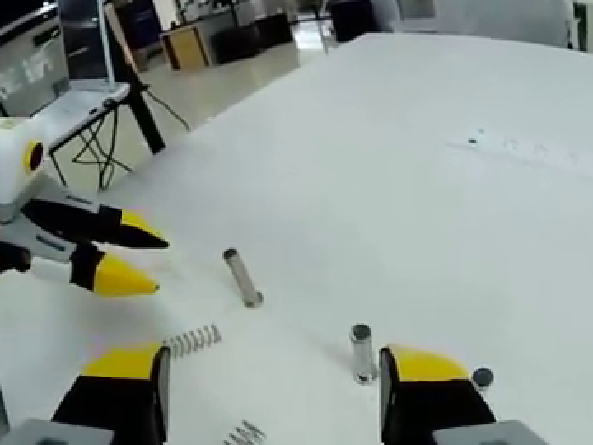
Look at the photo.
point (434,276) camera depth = 0.269 m
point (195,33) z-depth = 4.218 m
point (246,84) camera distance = 3.341 m
